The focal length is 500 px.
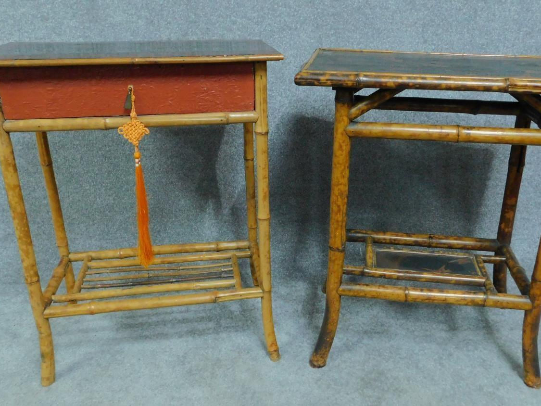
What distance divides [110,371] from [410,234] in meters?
0.82

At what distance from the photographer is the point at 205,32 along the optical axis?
4.49ft

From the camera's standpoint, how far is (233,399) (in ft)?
3.66

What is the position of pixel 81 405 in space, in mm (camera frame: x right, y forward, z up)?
(-407, 1111, -437)

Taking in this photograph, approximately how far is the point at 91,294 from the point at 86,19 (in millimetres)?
714

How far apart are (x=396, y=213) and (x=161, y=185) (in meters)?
0.72

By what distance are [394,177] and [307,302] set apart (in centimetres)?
46

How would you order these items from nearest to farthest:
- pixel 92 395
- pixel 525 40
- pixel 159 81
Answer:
pixel 159 81
pixel 92 395
pixel 525 40

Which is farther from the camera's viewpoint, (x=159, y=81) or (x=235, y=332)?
(x=235, y=332)

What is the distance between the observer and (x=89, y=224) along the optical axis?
1565 millimetres

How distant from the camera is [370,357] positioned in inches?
48.4

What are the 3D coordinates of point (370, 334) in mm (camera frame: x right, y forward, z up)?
(262, 1308, -344)

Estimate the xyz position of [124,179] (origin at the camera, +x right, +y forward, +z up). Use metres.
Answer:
(-0.43, 1.52, 0.07)

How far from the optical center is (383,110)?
4.69 ft

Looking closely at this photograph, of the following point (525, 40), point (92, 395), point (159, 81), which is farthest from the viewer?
point (525, 40)

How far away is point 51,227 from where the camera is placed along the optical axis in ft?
5.14

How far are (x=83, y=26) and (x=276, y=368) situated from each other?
101 cm

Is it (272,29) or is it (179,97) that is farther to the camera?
(272,29)

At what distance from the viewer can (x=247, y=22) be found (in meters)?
1.36

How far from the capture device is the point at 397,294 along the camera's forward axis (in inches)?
42.7

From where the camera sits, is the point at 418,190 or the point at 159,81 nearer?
the point at 159,81

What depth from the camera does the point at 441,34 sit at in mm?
1351

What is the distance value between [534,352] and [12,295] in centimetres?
142
